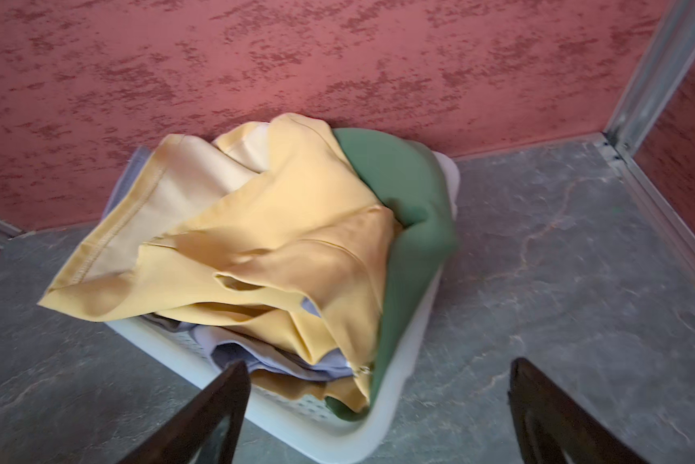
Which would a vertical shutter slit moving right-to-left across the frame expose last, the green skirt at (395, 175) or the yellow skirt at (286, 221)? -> the yellow skirt
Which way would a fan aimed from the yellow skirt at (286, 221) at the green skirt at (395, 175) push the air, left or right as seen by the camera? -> right
